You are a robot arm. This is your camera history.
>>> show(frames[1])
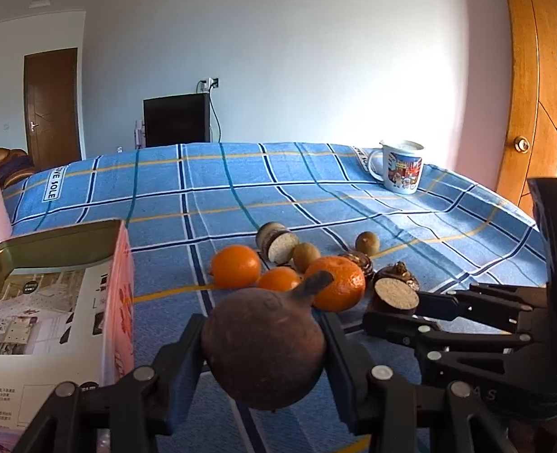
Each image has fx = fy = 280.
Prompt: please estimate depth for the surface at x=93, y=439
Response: The surface at x=93, y=439 has a depth from the camera of 2.0 in.

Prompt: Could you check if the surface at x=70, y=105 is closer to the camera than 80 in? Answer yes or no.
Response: No

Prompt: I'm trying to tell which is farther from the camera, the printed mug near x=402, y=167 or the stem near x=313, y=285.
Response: Comparing how far the printed mug near x=402, y=167 and the stem near x=313, y=285 are from the camera, the farther is the printed mug.

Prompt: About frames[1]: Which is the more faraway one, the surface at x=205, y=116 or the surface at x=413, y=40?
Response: Ranking the surface at x=205, y=116 and the surface at x=413, y=40 by depth, the farther comes out as the surface at x=205, y=116.

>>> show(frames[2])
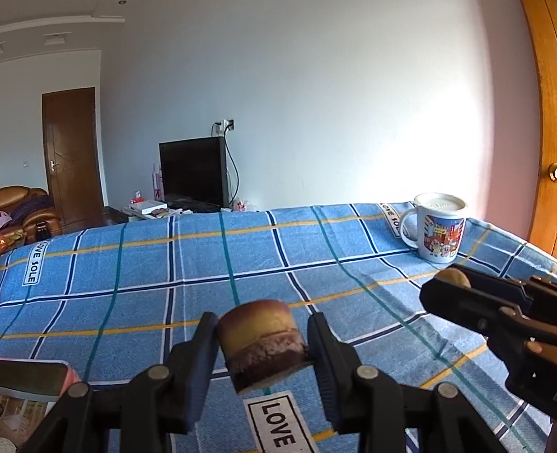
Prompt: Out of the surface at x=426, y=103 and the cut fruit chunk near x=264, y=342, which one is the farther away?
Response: Of the surface at x=426, y=103 and the cut fruit chunk near x=264, y=342, the one with the larger depth is the surface at x=426, y=103.

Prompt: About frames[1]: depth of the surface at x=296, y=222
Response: Measured from the camera, the surface at x=296, y=222 is 13.5 in away.

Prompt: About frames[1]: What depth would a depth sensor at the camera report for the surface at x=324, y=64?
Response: Looking through the camera, the surface at x=324, y=64 is about 47.9 in away.

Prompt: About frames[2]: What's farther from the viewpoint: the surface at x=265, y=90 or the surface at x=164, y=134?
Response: Between the surface at x=265, y=90 and the surface at x=164, y=134, the greater distance from the camera belongs to the surface at x=164, y=134.

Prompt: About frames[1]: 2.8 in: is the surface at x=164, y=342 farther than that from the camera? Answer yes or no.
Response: Yes

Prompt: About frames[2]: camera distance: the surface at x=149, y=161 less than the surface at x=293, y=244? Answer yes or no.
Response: No

